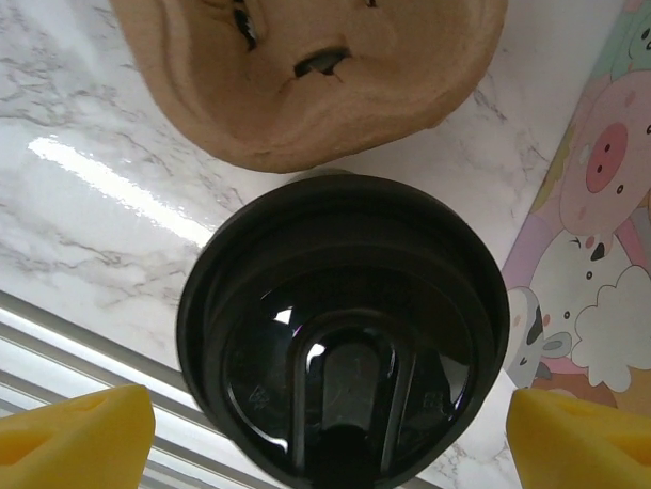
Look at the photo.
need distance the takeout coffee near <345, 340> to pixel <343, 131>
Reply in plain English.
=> My estimate is 6.2 cm.
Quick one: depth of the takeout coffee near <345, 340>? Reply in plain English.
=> It's 9.5 cm away.
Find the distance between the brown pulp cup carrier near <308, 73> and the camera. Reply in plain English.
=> The camera is 15.2 cm from the brown pulp cup carrier near <308, 73>.
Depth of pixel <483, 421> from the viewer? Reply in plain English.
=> Roughly 26.2 cm from the viewpoint.
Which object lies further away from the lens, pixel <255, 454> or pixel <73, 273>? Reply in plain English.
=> Looks like pixel <73, 273>.
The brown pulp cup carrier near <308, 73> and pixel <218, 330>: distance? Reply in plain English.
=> I get 10.1 cm.
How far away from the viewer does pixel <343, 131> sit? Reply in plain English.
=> About 12.4 cm from the camera.
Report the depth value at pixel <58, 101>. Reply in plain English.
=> It's 19.1 cm away.
